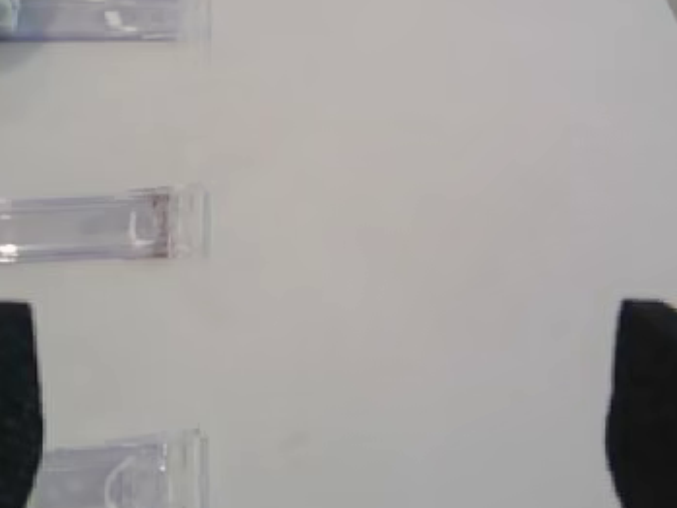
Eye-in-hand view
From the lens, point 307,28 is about 52.9 cm away.
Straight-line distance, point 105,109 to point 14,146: 4.9 cm.
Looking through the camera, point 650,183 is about 47.5 cm away.
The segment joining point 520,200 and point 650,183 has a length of 6.9 cm.
